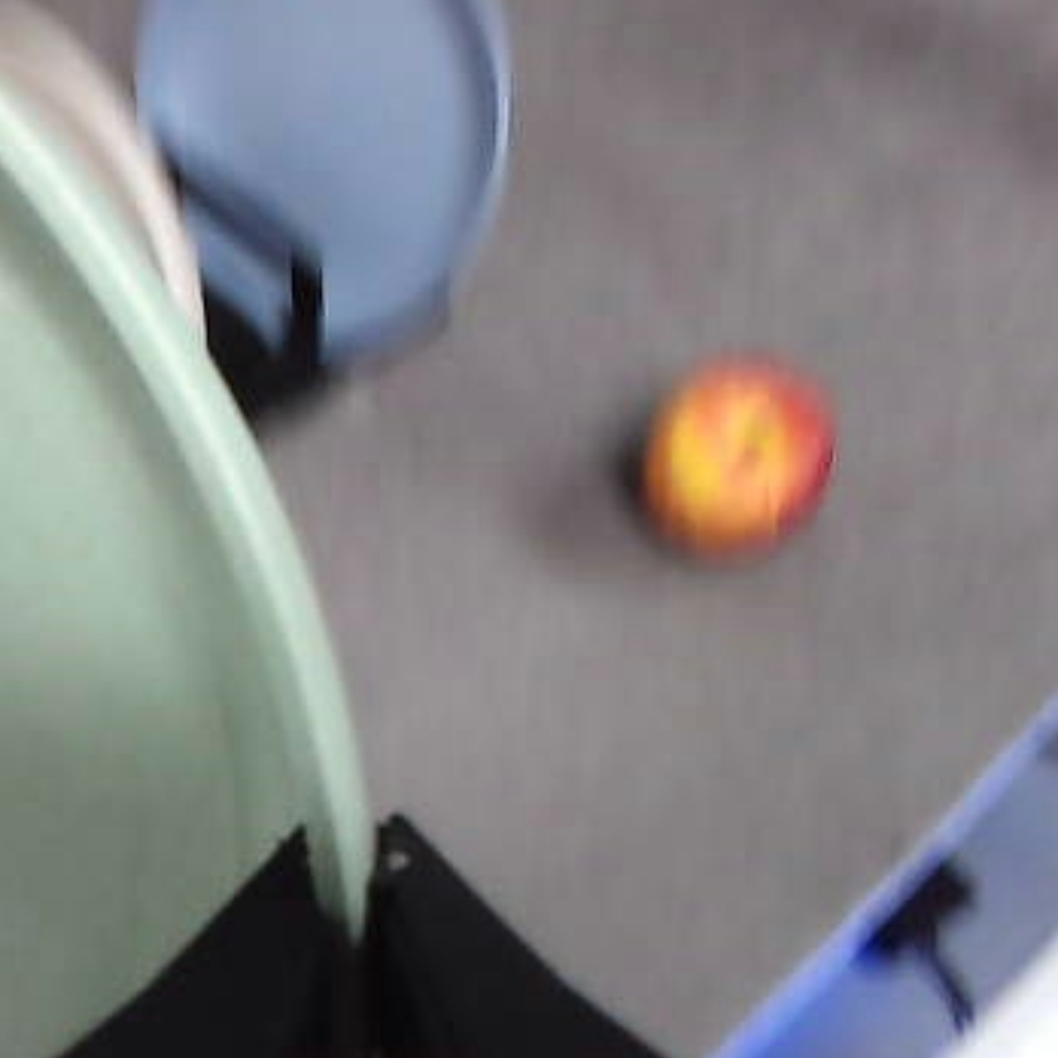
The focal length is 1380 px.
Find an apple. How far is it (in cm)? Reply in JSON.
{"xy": [740, 439], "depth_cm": 55.5}
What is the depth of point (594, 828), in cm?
51.6
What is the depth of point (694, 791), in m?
0.531
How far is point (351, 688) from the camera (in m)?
0.545
